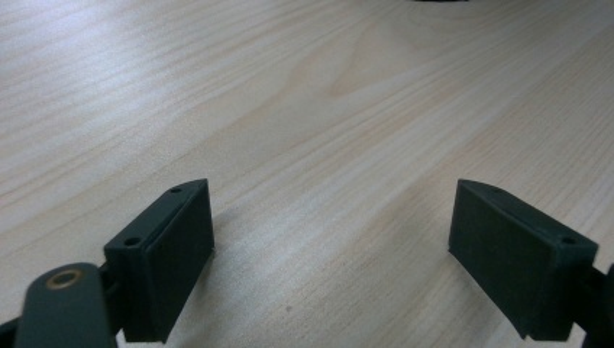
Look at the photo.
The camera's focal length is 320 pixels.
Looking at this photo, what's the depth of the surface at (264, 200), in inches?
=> 4.5 in, roughly.
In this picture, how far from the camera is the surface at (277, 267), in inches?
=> Somewhere near 4.0 in.
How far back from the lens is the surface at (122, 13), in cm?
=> Estimated at 16.0 cm.
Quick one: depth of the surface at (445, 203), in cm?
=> I'd estimate 11.8 cm.
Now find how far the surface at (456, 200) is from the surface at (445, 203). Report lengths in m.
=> I get 0.030 m.
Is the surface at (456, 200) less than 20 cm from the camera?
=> yep
